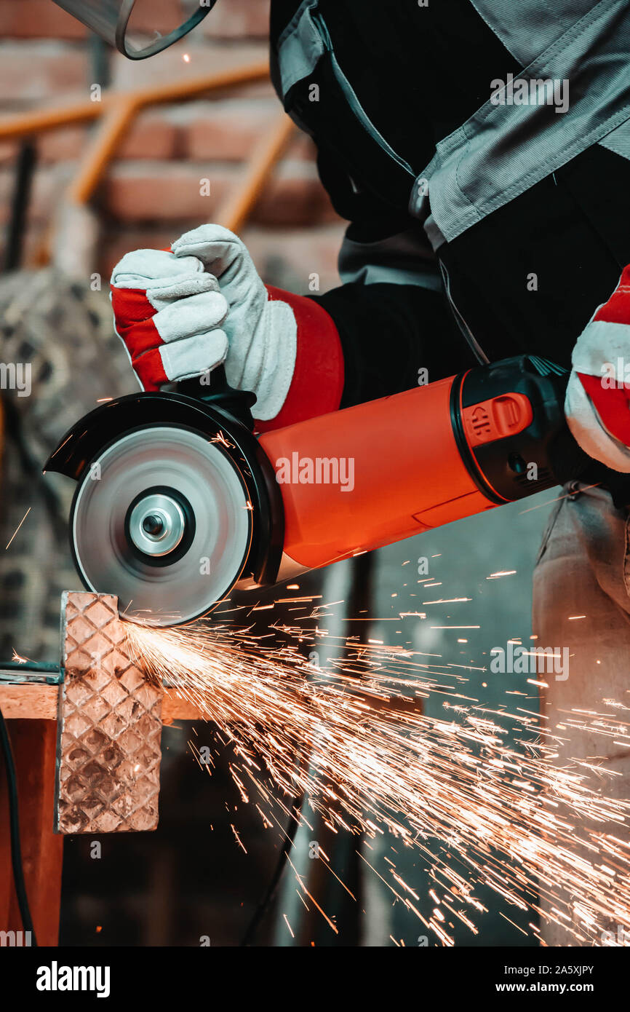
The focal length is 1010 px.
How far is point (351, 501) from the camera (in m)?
0.62
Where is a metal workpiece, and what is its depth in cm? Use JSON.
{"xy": [105, 724], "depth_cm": 64.4}
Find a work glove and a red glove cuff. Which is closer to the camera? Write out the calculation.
Work glove: at (204, 318), depth: about 63.8 cm
Red glove cuff: at (310, 365), depth: about 72.2 cm
Compare the depths: 63.8 < 72.2
Answer: work glove
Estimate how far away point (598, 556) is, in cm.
79.1
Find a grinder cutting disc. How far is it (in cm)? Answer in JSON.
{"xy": [162, 524], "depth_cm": 60.7}
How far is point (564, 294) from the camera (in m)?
0.68
